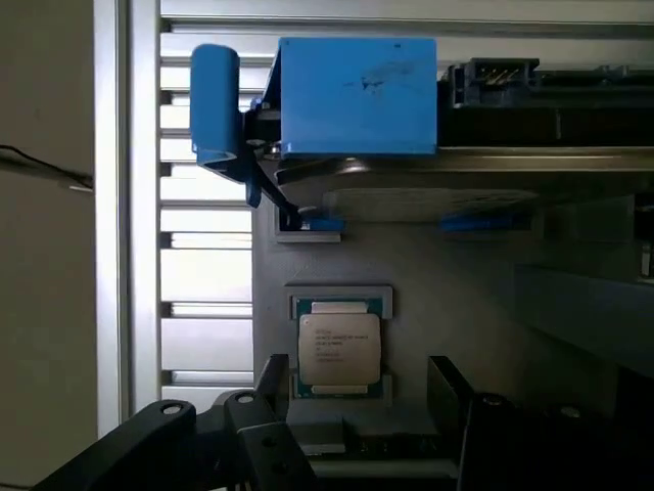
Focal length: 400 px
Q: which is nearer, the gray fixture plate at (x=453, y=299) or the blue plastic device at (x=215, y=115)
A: The blue plastic device.
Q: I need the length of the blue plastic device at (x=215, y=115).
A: 0.017 m.
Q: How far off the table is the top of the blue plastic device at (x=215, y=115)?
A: 0.166 m.
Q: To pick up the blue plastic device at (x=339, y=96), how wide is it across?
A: 0.019 m.
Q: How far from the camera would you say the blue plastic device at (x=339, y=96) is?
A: 0.064 m.
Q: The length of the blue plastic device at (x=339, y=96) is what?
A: 0.031 m.
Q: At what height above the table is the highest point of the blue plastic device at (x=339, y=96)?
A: 0.161 m.
